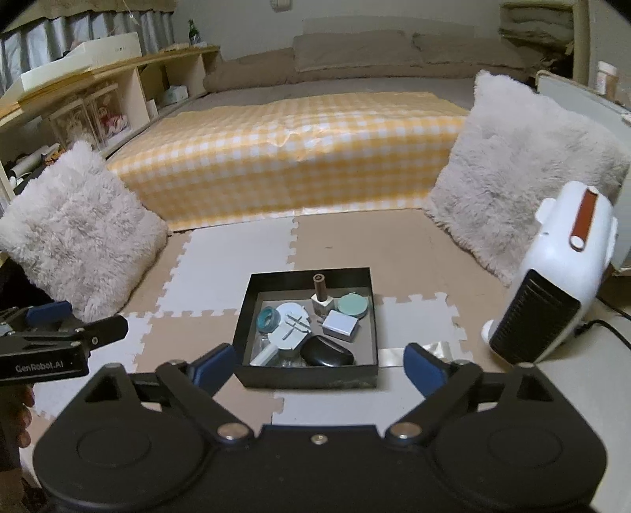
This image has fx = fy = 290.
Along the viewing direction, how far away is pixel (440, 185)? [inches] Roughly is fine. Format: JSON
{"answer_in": 23}
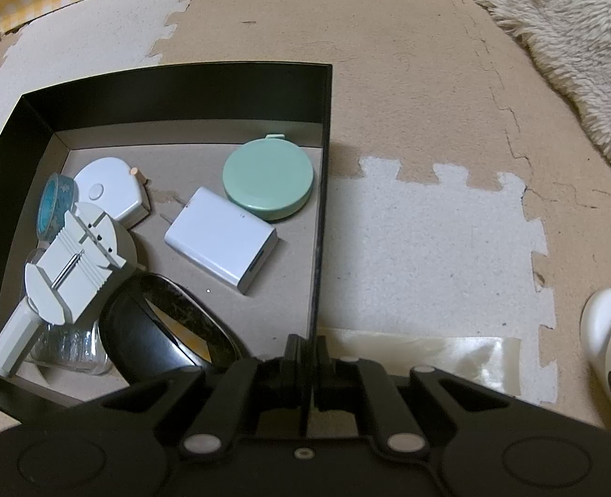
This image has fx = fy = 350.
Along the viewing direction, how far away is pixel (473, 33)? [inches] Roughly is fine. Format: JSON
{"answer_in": 10}
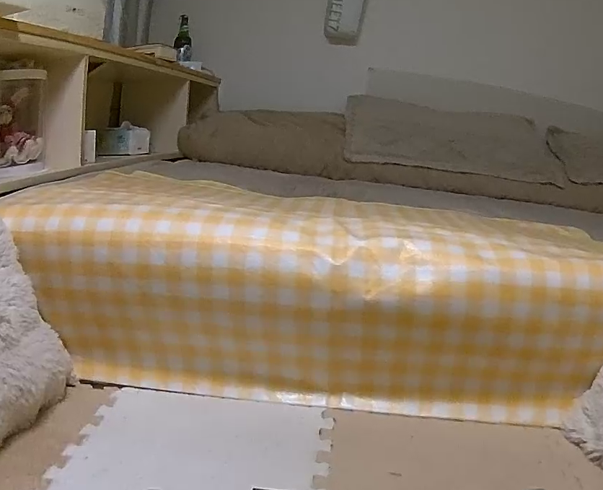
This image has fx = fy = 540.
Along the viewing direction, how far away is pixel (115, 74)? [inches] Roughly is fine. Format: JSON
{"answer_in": 58}
